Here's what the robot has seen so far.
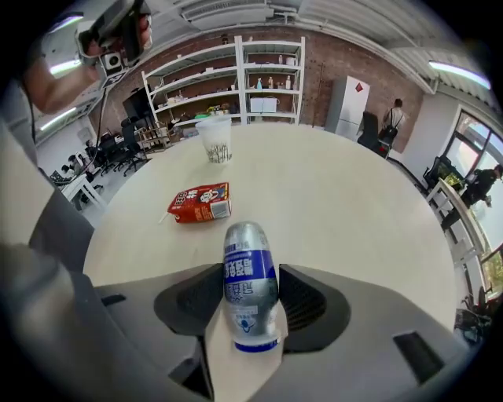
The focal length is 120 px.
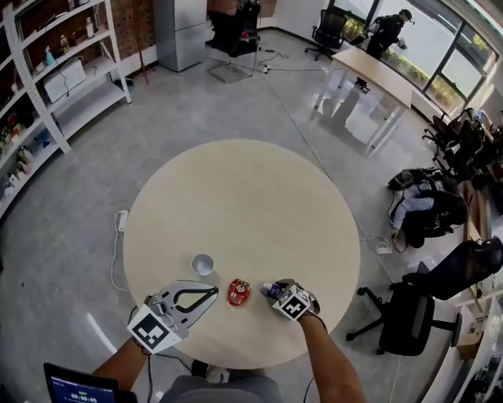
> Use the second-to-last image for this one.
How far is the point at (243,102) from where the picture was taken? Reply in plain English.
About 1.78 m.
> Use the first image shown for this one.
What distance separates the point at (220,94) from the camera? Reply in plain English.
Approximately 1.67 m.
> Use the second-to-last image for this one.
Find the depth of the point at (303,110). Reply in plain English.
The camera is 2.17 m from the point at (303,110).
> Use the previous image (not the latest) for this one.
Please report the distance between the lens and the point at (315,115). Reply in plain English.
Somewhere near 2.20 m.
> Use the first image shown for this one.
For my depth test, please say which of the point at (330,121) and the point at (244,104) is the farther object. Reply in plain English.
That would be the point at (330,121).
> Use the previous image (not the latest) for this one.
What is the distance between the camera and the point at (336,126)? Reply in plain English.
About 1.95 m.
